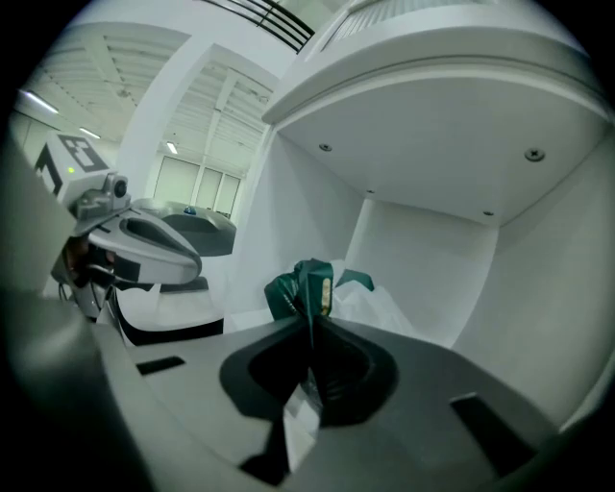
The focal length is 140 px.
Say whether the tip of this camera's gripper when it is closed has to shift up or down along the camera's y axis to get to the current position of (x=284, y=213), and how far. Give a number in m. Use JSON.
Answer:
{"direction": "up", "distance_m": 0.092}

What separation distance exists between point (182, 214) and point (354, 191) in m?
0.500

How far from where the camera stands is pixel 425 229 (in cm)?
21.3

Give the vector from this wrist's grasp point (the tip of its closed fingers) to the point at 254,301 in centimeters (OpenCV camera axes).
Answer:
(-7.1, 2.5, 8.0)

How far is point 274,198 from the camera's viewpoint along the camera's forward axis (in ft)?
0.537

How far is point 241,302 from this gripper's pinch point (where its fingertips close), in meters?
0.112

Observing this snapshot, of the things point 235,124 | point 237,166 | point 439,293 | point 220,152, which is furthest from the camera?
point 237,166

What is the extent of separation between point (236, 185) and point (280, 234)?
6965 mm

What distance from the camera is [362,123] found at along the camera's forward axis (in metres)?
0.092

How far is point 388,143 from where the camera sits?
104mm

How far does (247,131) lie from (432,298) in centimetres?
348.3

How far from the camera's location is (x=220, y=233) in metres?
0.481

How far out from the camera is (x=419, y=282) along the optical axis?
0.211 m

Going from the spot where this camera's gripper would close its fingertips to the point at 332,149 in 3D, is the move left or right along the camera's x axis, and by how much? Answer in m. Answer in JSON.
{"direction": "right", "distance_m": 0.032}

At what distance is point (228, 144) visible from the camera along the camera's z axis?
2939 millimetres

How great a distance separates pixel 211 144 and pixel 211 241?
13.962 feet

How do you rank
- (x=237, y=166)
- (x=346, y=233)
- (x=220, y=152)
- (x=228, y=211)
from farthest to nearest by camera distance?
1. (x=228, y=211)
2. (x=237, y=166)
3. (x=220, y=152)
4. (x=346, y=233)

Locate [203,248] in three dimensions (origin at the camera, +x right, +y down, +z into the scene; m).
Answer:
(-0.366, 0.012, 0.431)

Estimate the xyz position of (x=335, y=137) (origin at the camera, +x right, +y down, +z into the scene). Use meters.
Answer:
(0.025, -0.106, 0.124)

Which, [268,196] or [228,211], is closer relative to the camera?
[268,196]

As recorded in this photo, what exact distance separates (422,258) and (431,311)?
0.306ft

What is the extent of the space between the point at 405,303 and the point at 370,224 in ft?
0.550

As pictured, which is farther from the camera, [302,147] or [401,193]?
[401,193]

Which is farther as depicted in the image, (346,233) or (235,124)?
(235,124)

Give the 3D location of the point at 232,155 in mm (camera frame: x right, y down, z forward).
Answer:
(-2290, -2630, 3552)

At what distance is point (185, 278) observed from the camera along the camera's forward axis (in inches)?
4.34

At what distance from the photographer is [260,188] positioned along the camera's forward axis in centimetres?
15.0
